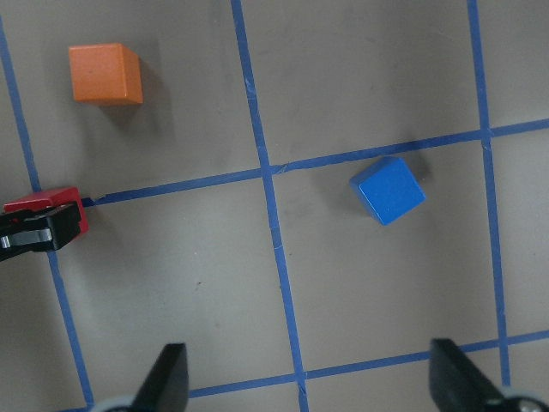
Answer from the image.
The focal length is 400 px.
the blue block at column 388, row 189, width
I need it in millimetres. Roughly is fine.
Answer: Roughly 54 mm
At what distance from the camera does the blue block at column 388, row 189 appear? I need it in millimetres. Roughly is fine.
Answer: Roughly 380 mm
